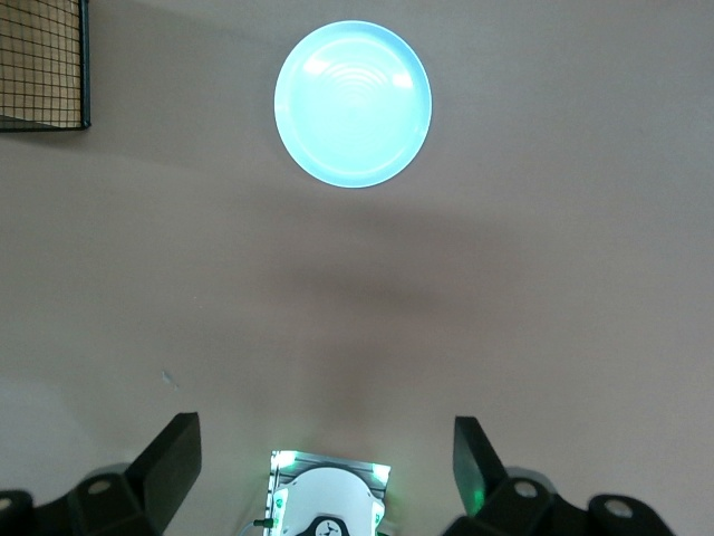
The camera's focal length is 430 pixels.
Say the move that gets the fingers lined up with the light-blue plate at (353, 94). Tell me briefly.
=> Shift it 0.6 cm right and 22.7 cm up.
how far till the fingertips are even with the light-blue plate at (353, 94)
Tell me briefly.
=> Looks like 38.0 cm.
